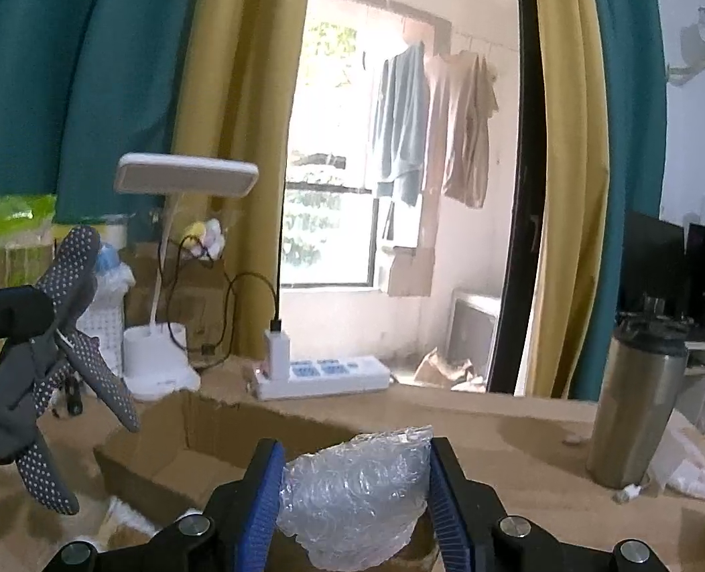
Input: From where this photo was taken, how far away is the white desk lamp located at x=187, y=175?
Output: 38.2 centimeters
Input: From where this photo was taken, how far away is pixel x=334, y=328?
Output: 248.9 centimeters
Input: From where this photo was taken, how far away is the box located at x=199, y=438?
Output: 36.0 centimeters
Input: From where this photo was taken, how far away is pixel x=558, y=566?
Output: 5.5 centimeters
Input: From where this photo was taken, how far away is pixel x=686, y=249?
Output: 138.2 centimeters
